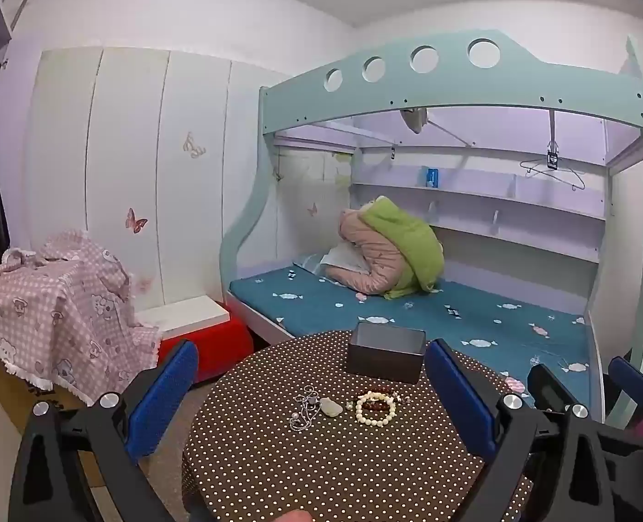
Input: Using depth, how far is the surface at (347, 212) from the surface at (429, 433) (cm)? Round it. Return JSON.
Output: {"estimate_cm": 153}
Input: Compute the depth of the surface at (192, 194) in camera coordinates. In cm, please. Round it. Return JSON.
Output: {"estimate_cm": 142}
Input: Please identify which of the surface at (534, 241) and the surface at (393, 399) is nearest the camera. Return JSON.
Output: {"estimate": "surface at (393, 399)"}
